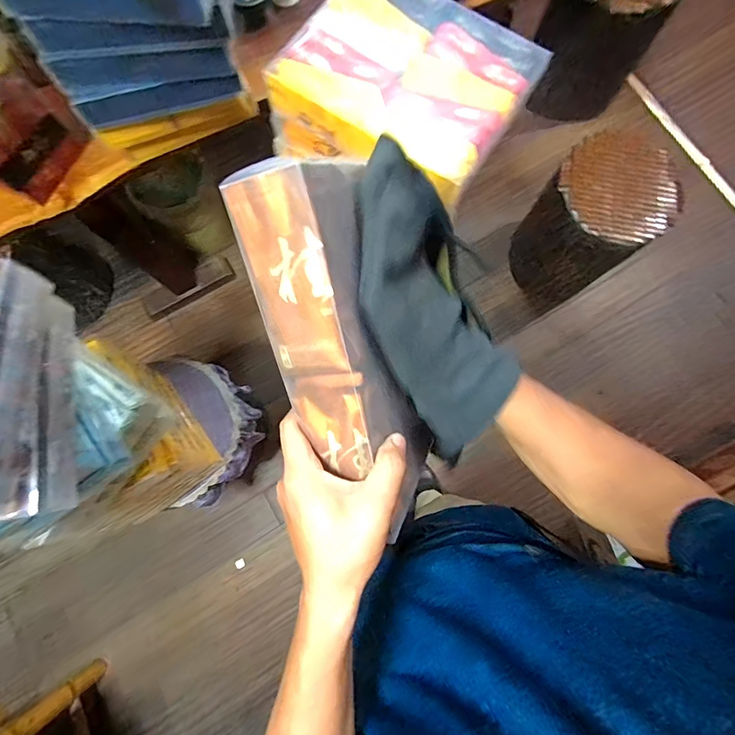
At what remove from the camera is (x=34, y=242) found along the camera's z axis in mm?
1251

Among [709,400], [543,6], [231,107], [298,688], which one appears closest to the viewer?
[298,688]

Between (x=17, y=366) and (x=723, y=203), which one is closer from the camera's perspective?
(x=17, y=366)

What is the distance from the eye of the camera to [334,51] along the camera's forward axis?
0.47 m

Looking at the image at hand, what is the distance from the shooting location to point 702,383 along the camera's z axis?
60.88 inches

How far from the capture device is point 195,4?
48.6 cm

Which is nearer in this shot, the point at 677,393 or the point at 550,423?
the point at 550,423

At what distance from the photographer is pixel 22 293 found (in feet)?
1.16

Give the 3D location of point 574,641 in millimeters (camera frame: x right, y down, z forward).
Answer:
(132, 175, 258)

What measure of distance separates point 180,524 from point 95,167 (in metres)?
1.28

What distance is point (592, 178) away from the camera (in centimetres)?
112.9

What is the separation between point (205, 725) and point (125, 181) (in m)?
1.90

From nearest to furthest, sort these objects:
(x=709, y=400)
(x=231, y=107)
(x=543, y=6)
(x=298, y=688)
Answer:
(x=298, y=688)
(x=231, y=107)
(x=543, y=6)
(x=709, y=400)

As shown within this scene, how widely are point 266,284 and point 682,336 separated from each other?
186.4 cm

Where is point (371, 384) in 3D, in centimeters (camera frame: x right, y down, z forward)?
(0.2, 1.2, 27.9)

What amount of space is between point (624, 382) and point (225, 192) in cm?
184.2

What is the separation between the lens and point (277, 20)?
0.91 meters

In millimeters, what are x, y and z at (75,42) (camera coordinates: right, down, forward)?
(-424, -471, 557)

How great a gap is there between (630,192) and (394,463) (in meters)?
1.26

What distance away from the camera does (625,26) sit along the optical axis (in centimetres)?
128.7

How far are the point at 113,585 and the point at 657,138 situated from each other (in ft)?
9.34

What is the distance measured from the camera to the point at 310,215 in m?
0.22

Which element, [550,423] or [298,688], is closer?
[298,688]
